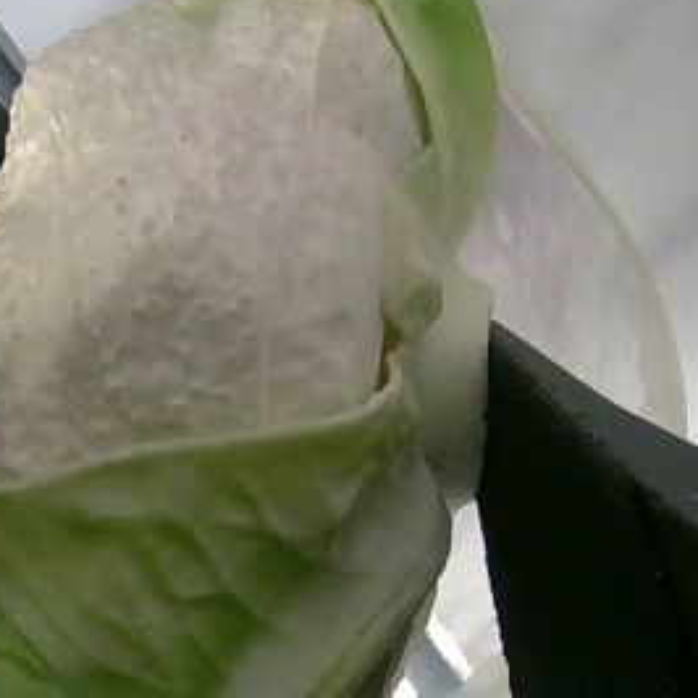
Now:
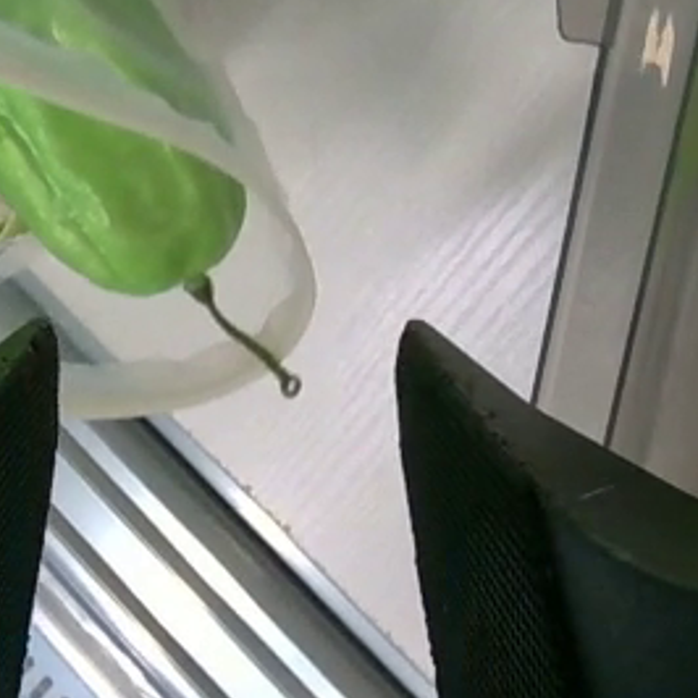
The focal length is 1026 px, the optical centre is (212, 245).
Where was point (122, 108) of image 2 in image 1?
hidden
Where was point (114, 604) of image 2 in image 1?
out of view
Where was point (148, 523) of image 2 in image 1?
out of view
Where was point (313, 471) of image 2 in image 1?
out of view
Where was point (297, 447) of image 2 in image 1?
out of view
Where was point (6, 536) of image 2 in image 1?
on the gripper
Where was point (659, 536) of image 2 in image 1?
on the gripper
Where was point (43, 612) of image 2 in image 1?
out of view
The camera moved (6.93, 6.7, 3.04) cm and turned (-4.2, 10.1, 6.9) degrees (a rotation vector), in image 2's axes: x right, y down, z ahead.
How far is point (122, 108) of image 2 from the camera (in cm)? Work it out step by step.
Same point in image 1: hidden, so can't triangulate
Estimated depth ≈ 18.5 cm
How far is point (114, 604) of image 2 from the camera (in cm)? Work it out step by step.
Same point in image 1: out of view, so can't triangulate
Estimated depth ≈ 38.9 cm
